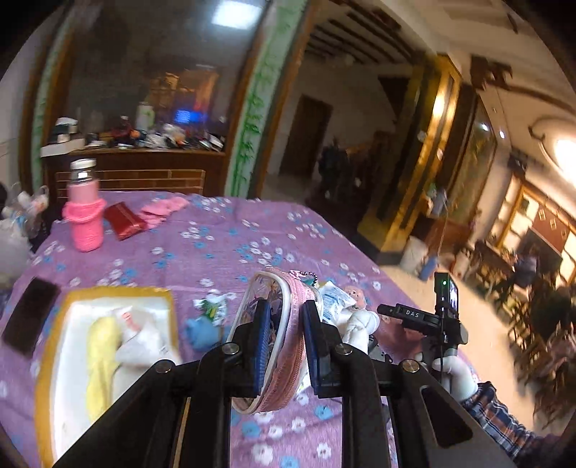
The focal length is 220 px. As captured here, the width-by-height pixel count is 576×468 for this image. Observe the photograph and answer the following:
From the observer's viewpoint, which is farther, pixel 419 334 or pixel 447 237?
pixel 447 237

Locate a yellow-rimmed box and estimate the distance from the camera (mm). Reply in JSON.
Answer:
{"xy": [119, 290], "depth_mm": 253}

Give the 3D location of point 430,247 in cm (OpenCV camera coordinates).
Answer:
(192.8, -2.0, 247.0)

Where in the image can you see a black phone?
(31,320)

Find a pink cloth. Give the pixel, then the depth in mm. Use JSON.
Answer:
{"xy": [165, 208], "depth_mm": 522}

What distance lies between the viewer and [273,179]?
4.408 metres

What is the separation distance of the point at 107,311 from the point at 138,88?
1.343 metres

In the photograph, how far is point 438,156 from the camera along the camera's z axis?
1.770m

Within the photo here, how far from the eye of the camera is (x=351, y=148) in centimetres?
312.7

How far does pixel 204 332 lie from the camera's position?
25.8 centimetres

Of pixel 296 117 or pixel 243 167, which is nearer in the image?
pixel 243 167

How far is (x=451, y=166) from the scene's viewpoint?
2189 mm

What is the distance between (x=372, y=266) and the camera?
603mm

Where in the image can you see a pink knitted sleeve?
[85, 223]

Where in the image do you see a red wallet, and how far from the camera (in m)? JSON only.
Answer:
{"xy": [124, 219], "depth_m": 0.431}

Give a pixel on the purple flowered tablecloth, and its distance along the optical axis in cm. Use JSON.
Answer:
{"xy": [216, 252], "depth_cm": 47.9}

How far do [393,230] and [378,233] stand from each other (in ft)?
0.588

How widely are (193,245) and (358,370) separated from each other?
469 mm

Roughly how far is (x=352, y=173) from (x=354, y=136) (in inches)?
57.90

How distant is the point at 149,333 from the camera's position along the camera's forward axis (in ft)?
0.647

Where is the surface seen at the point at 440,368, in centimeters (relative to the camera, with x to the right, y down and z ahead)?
(22.6, 17.3, 22.6)

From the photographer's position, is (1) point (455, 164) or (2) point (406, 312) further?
(1) point (455, 164)

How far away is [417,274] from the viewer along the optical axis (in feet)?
7.830
